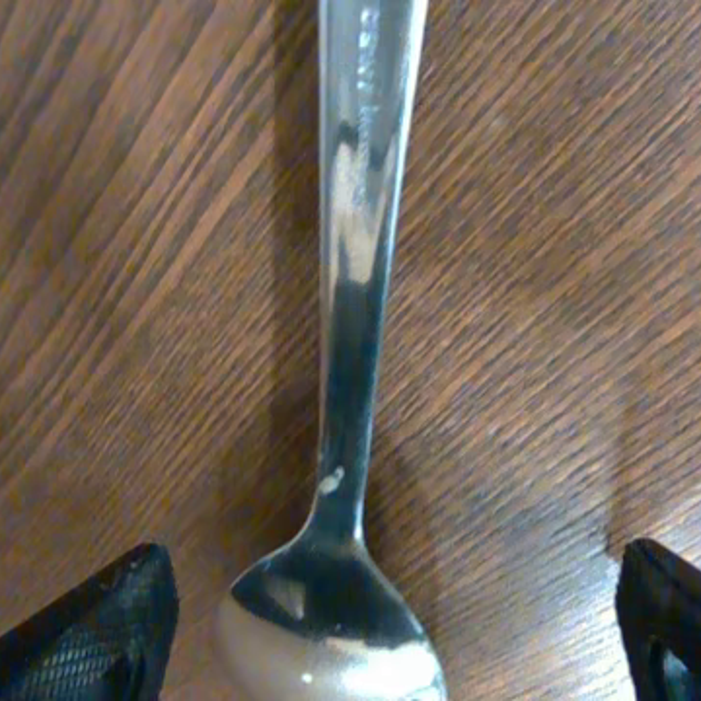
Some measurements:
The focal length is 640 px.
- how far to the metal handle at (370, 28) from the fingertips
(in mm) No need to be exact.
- About 76 mm straight-line.
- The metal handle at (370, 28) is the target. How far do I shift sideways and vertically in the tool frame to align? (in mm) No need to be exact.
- It's 3 mm to the left and 74 mm up in the gripper's frame.
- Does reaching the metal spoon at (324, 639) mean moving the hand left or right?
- Left, judging by the image.
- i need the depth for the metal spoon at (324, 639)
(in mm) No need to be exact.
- Its depth is about 96 mm.
